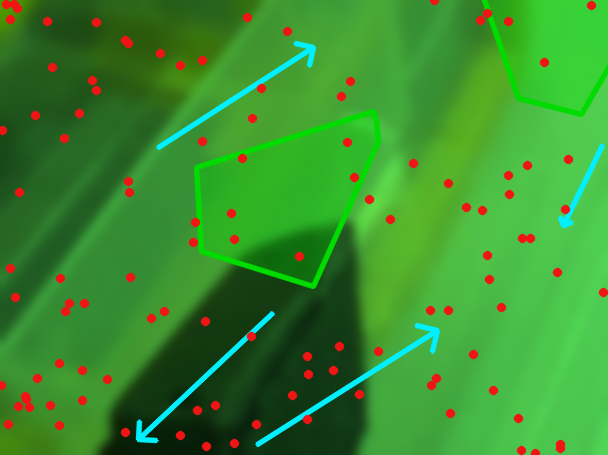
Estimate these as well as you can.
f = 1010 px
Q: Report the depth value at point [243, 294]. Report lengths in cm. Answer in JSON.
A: {"value_cm": 9.0}
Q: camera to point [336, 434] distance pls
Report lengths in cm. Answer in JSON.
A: {"value_cm": 9.5}
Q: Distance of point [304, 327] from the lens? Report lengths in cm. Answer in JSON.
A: {"value_cm": 8.7}
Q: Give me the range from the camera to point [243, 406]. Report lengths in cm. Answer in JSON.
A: {"value_cm": 7.6}
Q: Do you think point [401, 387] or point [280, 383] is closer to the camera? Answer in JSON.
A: {"value": "point [280, 383]"}
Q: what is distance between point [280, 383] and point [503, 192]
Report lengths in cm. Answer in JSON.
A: {"value_cm": 32.2}
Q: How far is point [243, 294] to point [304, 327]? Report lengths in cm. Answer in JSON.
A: {"value_cm": 0.6}
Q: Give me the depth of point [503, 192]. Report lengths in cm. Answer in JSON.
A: {"value_cm": 39.1}
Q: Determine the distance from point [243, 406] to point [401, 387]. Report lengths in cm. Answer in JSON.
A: {"value_cm": 28.4}
